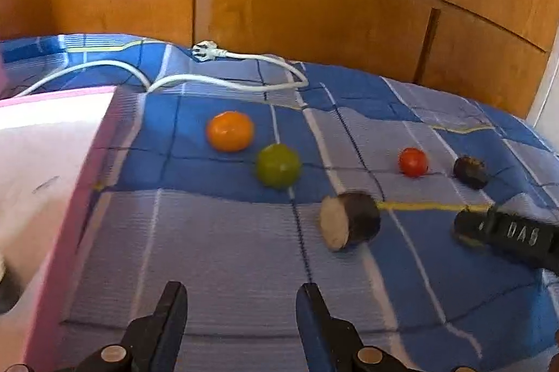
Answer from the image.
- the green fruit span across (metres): 0.032
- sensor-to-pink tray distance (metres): 0.219
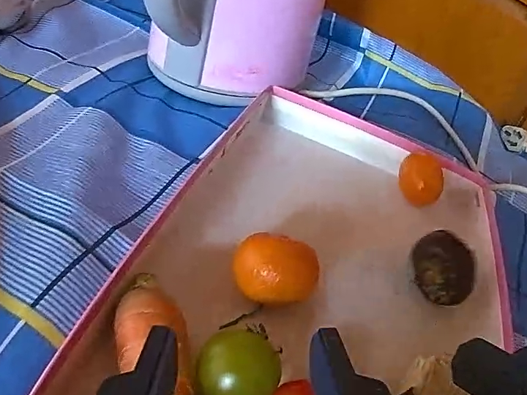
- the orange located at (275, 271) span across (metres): 0.040
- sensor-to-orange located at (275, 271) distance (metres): 0.199
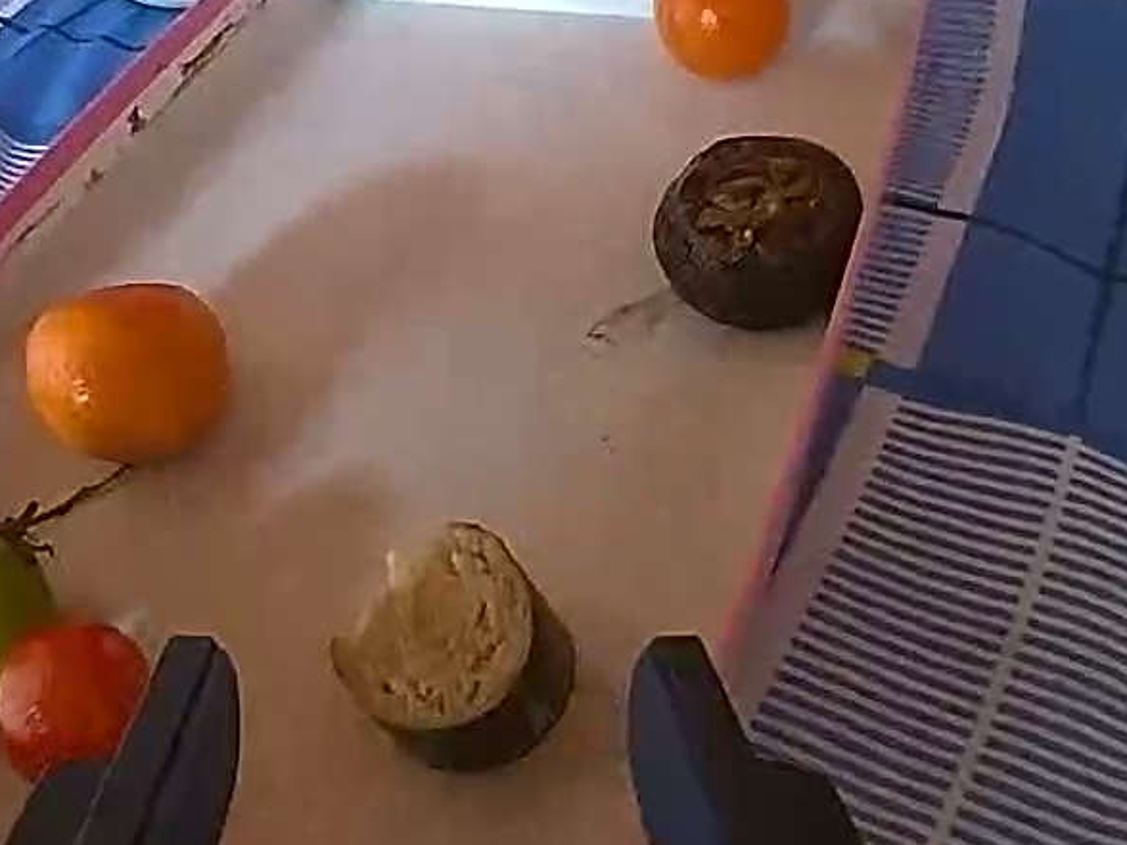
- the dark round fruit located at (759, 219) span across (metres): 0.038
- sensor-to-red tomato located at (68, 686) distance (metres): 0.175
